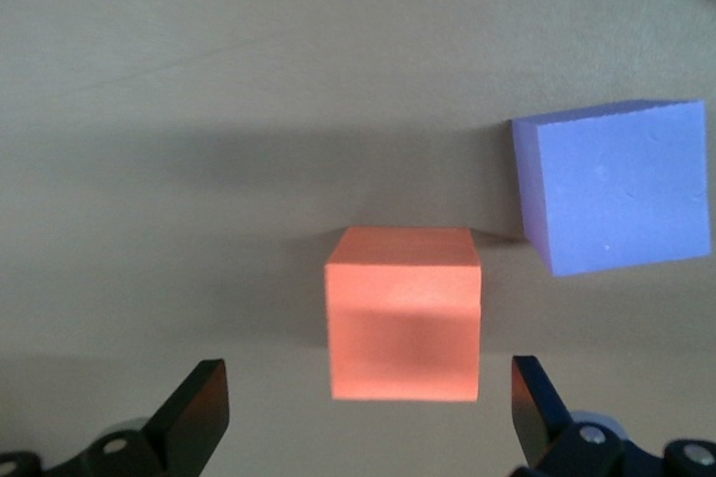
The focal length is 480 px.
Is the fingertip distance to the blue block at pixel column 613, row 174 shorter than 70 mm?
No
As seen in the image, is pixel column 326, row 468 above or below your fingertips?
Below
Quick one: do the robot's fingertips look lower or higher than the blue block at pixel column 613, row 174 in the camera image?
Lower
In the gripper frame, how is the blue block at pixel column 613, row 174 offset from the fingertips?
Right: 90 mm, up: 63 mm, forward: 22 mm
